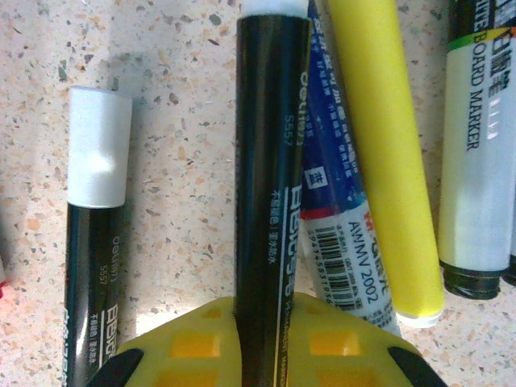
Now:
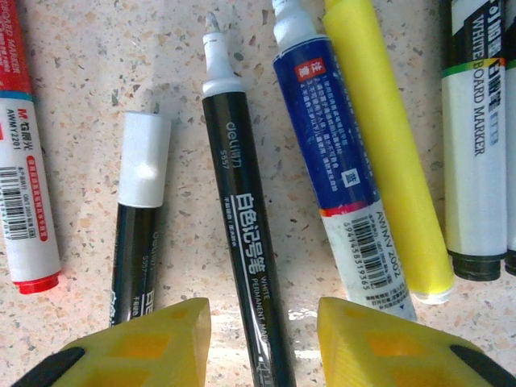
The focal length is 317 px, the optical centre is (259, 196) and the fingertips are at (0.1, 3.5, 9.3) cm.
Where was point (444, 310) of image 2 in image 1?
[435, 335]
